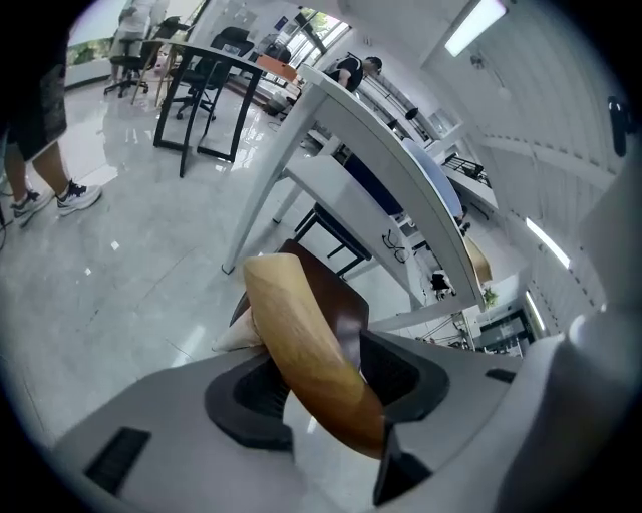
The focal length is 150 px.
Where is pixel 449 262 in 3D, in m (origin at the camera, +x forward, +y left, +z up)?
(0.307, -0.309, -0.005)

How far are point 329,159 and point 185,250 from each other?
2.565 ft

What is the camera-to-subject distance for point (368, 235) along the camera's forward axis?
1.466 feet

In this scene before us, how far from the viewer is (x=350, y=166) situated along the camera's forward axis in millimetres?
737

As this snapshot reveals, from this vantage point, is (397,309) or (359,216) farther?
(397,309)

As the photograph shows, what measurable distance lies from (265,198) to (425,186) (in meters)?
0.378

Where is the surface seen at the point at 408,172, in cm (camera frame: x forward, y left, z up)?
(21.6, -14.5, 14.9)

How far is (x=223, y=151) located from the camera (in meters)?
0.965

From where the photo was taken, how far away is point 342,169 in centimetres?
63.7

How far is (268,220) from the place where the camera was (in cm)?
97.7

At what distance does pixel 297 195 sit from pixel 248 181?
483mm

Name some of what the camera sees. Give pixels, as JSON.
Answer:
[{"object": "backrest", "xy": [300, 341]}]

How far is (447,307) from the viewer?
42.7 cm

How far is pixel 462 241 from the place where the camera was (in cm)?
25.4

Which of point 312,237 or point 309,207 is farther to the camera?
point 309,207

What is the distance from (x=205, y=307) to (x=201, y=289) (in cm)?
8.2

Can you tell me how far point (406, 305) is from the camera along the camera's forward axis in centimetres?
176.3

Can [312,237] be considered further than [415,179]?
Yes
